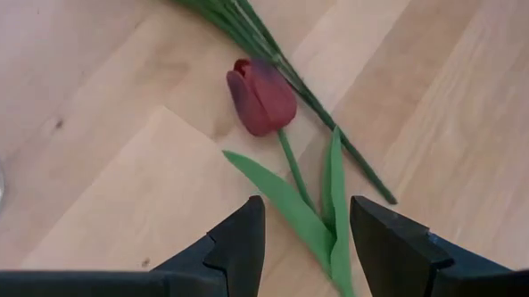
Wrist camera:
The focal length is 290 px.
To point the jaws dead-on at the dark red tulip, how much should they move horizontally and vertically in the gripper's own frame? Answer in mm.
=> 20 millimetres left and 37 millimetres up, then it's aligned.
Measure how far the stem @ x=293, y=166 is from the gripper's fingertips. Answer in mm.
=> Close to 80 millimetres.
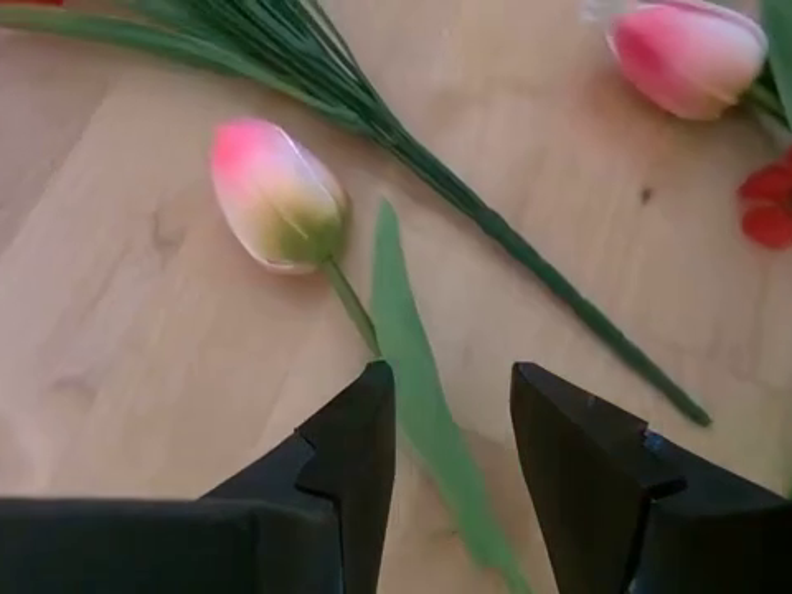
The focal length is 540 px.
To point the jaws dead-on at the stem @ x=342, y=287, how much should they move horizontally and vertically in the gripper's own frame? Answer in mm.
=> 28 millimetres left and 5 millimetres up, then it's aligned.
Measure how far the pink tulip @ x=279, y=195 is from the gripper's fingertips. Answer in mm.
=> Close to 71 millimetres.
